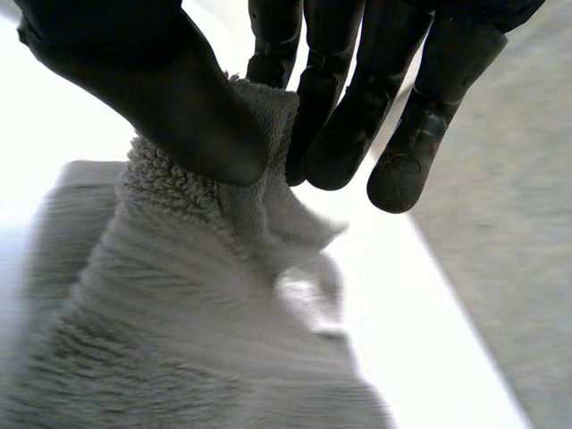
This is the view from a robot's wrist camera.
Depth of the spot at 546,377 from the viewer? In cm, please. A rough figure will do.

The camera is 48 centimeters from the spot at 546,377.

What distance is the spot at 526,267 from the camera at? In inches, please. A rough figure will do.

Its depth is about 21 inches.

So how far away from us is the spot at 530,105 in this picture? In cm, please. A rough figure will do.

I'd say 60 centimeters.

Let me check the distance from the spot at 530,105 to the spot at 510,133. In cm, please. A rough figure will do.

About 5 centimeters apart.

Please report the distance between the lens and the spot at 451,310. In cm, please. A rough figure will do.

About 54 centimeters from the camera.

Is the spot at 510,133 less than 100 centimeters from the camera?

yes

